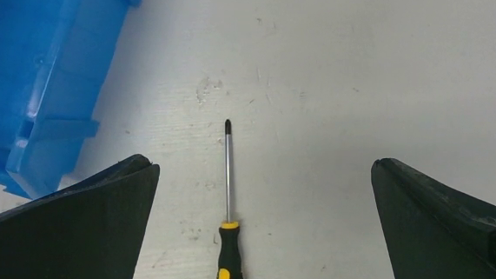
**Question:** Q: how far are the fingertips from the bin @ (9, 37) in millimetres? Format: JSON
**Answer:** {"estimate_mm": 353}

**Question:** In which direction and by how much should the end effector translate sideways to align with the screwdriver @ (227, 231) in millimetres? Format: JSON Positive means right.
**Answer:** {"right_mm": -37}

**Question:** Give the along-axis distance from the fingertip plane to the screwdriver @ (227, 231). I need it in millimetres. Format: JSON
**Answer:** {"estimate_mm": 63}

